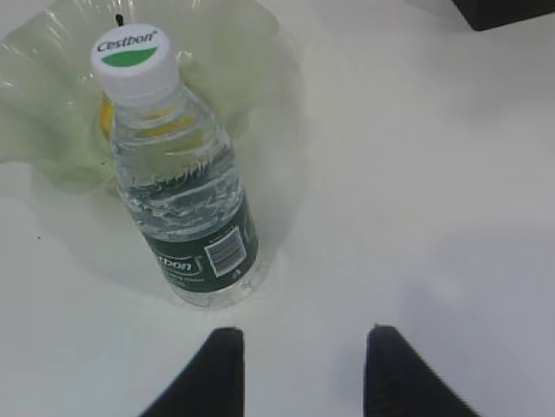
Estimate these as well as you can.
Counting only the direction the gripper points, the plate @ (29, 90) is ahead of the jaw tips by 0.341 m.
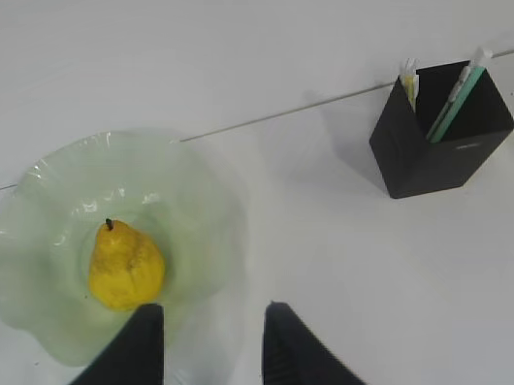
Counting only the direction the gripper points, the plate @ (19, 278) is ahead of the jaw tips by 0.272 m.
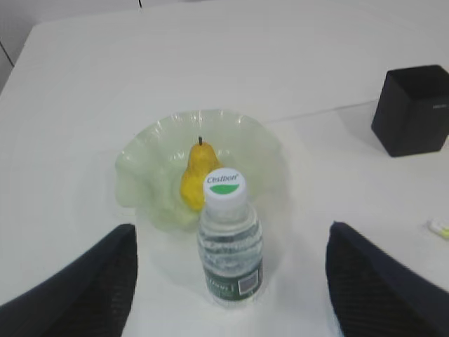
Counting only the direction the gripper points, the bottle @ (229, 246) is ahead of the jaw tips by 0.133 m.
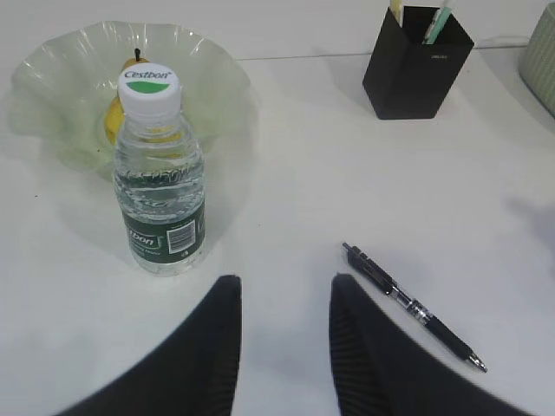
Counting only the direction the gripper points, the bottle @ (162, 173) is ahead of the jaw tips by 0.143 m.
